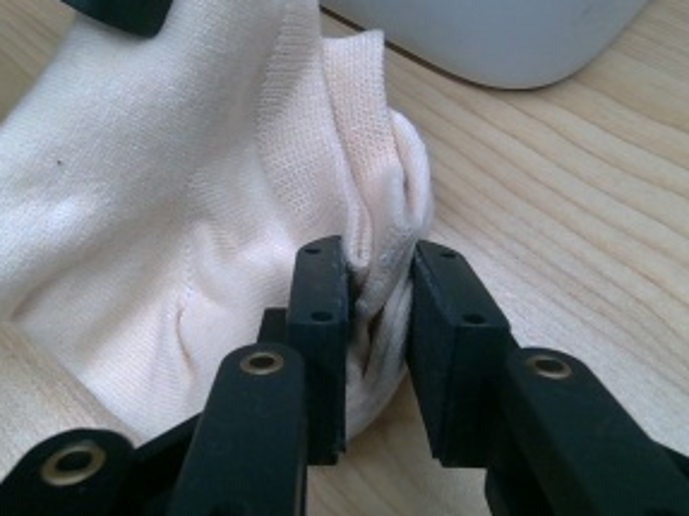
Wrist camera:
Which object lies further away from the lens, the spot at pixel (474, 330) or the spot at pixel (562, 178)?
spot at pixel (562, 178)
what is distance of the spot at pixel (289, 99) to the camera
Use centimeters. Number only.
9.7
Need depth of the spot at pixel (66, 265) from the camera. Use centimeters. Number only.
8.5
Give me the range from the camera to the spot at pixel (291, 66). Use centimeters. Number only.
9.5
Please report the distance between the lens and the spot at pixel (668, 375). Use centimeters. Number only.
11.1
Estimate the camera's range to the spot at pixel (375, 157). Use centimeters. Number only.
10.0
